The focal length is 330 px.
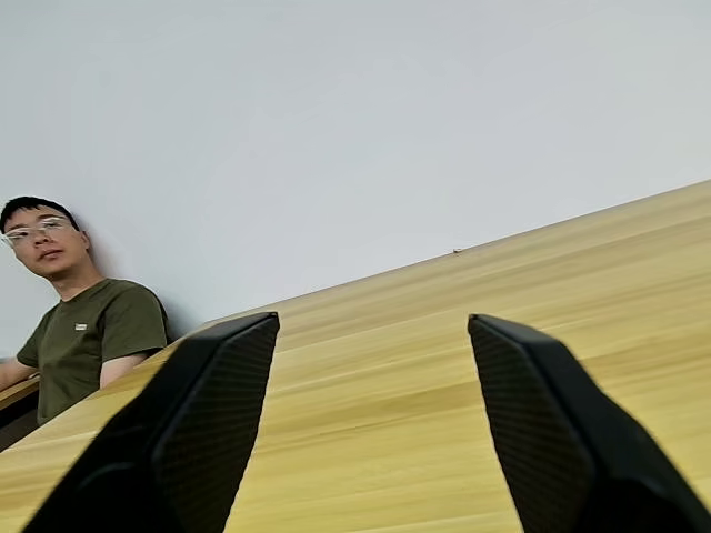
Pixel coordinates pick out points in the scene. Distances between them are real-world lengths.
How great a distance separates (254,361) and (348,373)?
0.300 metres

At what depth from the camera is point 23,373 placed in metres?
0.930

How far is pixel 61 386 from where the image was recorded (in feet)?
2.694

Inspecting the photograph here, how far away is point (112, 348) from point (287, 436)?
0.715m

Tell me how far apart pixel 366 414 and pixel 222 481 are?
0.245 metres

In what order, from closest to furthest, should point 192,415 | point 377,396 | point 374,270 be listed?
point 192,415 < point 377,396 < point 374,270

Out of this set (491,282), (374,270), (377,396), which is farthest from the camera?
(374,270)

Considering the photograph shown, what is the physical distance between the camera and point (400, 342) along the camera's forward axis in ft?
1.351

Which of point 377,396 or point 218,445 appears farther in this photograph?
point 377,396

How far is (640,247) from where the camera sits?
47.3cm

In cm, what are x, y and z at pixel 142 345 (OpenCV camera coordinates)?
(-52.0, 13.7, 80.2)

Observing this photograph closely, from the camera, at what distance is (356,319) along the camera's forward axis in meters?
0.539

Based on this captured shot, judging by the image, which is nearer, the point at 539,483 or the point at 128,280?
the point at 539,483

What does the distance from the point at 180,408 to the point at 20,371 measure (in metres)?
1.286

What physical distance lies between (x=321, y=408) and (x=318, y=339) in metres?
0.177

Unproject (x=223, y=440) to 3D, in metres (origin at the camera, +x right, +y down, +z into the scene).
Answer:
(-0.028, 0.031, 0.069)

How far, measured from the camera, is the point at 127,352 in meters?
0.788

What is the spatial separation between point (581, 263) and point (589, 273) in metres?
0.043

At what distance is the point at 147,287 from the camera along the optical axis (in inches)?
35.20

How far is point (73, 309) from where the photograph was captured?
858 millimetres

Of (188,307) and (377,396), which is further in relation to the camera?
(188,307)

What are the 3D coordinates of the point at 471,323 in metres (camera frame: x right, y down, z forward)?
(0.033, 0.011, 0.101)

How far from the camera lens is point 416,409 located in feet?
0.943
